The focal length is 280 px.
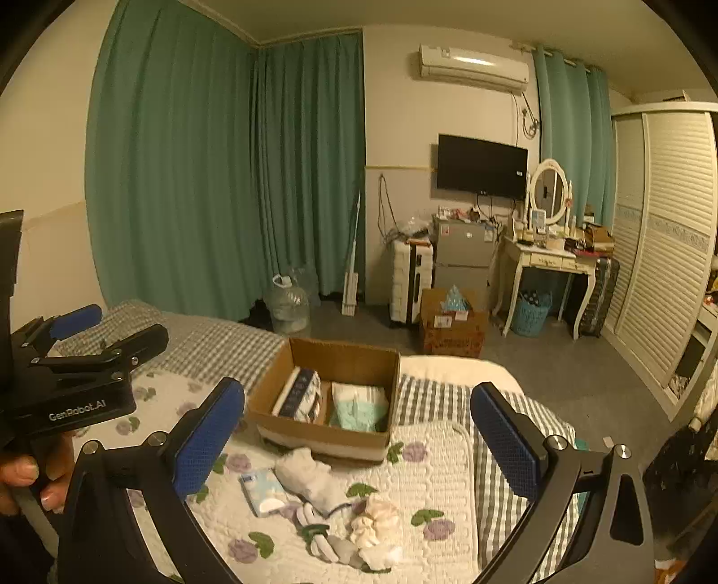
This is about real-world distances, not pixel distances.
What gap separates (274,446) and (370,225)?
1.964m

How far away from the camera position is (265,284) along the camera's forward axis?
242.4 cm

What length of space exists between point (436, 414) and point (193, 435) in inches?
19.23

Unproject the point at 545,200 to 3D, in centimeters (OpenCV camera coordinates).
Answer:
(151.7, -81.7, 174.5)

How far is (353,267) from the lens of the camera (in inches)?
88.80

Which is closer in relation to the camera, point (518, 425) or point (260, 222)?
point (518, 425)

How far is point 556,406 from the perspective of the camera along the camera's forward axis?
121.3cm

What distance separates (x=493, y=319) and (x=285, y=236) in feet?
6.279

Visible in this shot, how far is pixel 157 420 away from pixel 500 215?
2.354m

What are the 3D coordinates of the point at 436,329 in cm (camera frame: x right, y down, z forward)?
(47.2, 16.2, 159.8)

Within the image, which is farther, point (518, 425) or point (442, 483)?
point (442, 483)

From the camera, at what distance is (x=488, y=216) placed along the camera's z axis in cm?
193.9

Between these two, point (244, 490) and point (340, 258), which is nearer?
point (244, 490)

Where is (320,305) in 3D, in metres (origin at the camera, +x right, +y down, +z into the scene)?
(-0.330, 0.030, 2.430)

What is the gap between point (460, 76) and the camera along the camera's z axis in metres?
1.463

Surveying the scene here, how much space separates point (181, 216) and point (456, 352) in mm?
1862

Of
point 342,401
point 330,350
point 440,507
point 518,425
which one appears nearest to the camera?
point 518,425

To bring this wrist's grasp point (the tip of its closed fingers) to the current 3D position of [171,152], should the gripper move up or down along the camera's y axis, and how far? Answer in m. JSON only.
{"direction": "up", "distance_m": 0.861}

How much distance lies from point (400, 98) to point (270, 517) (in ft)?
7.886

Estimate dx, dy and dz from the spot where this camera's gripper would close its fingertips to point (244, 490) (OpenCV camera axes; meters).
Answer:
(-0.174, 0.251, 0.195)

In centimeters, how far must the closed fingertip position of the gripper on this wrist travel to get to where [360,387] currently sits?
40.4

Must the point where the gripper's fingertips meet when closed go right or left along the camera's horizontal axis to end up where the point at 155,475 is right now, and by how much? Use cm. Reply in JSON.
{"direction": "left", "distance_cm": 5.4}

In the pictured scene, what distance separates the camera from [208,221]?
5.120 ft

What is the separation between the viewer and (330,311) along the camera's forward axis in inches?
91.79

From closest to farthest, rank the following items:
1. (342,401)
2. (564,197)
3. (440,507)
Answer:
(440,507) → (342,401) → (564,197)

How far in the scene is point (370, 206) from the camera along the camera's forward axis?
2109 mm

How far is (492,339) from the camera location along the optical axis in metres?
1.860
